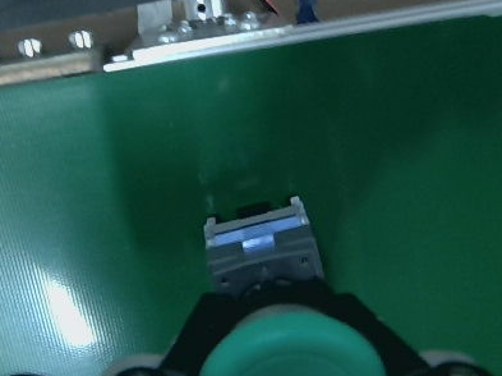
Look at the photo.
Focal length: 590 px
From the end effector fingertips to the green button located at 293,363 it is 4 cm.
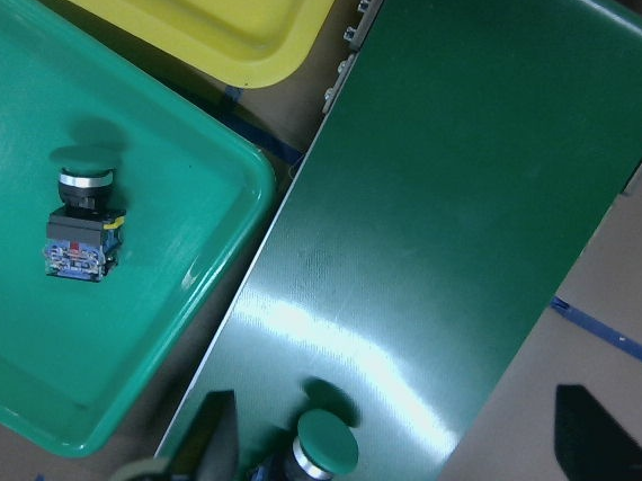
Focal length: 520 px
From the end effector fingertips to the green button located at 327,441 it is 14 cm.
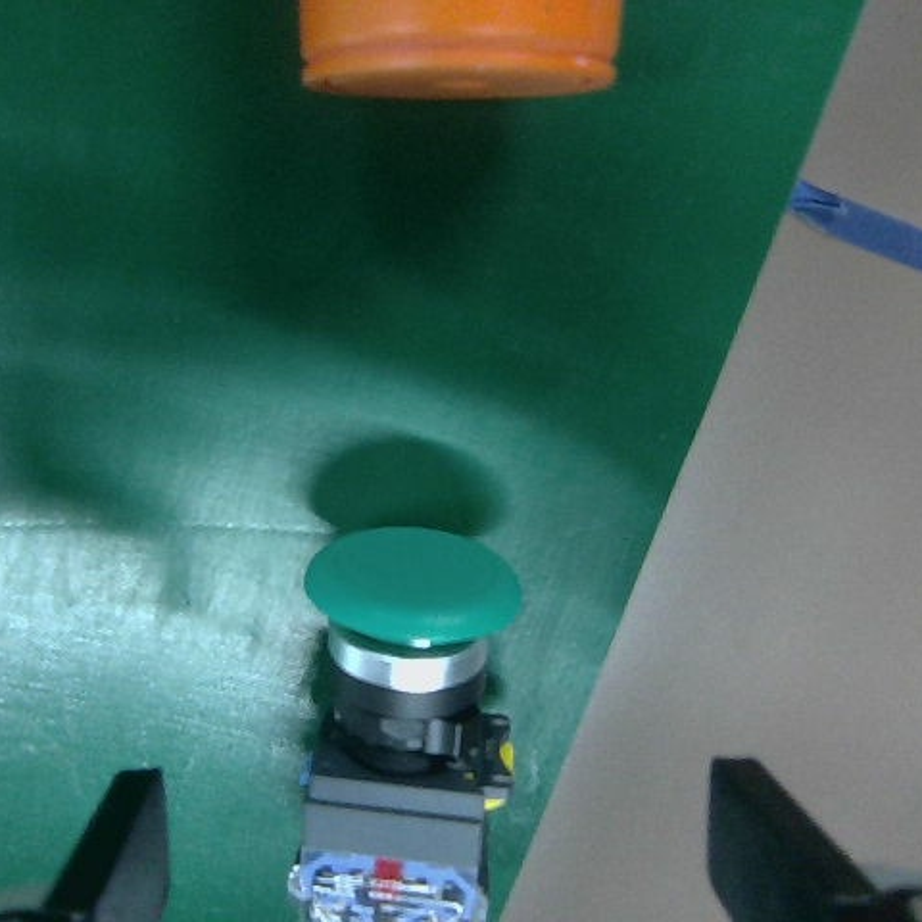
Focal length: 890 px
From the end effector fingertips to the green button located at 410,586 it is 4 cm.
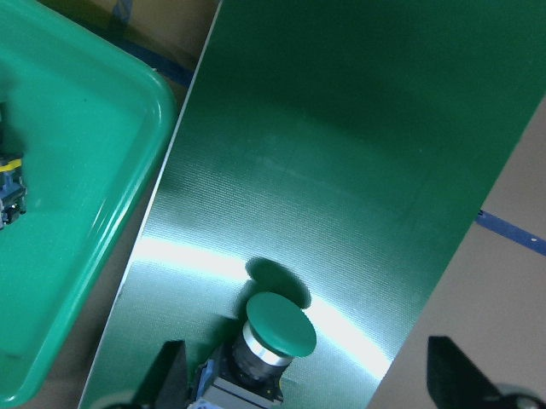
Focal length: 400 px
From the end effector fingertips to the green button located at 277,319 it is 3 cm.
